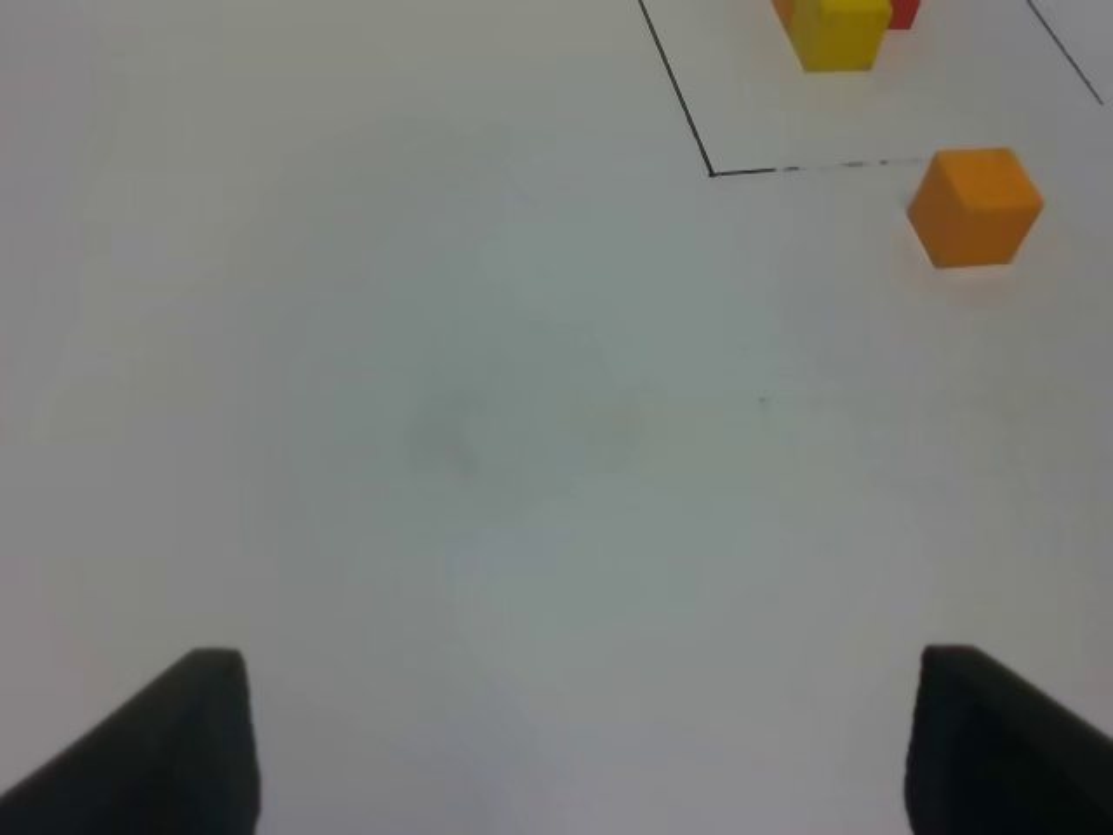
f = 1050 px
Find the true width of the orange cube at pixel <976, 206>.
approx. 6.2 centimetres
